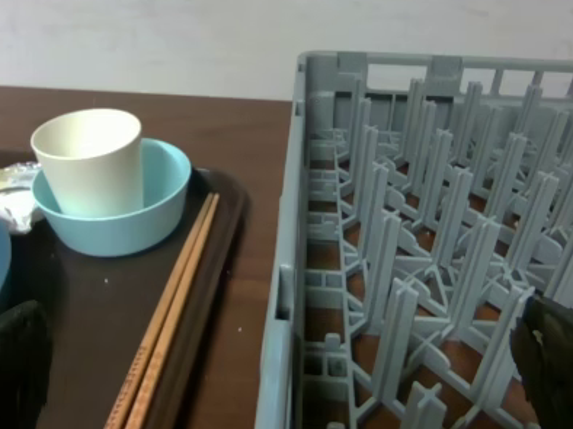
For it to be horizontally centred in the picture, the small light-blue cup located at x=122, y=234 would have to travel to the right.
Seen from the camera, the offset of the small light-blue cup located at x=122, y=234 from the white cup located at x=86, y=141 is 1.4 inches right, 2.7 inches down and 1.0 inches back.
